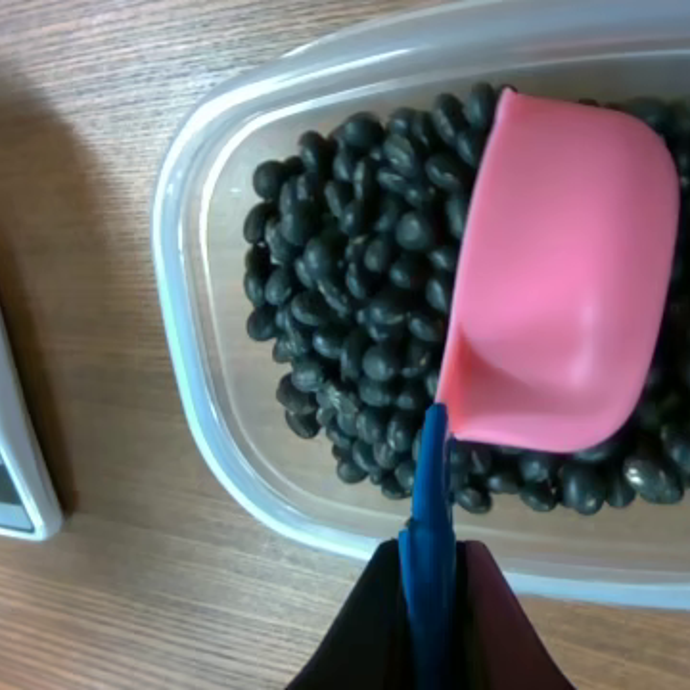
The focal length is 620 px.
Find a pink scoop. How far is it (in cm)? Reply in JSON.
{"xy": [575, 202], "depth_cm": 11.7}
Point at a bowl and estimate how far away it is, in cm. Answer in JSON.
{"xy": [294, 96], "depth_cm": 13.1}
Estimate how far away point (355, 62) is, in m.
0.122
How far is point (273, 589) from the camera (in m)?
0.276
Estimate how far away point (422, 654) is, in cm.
7.0
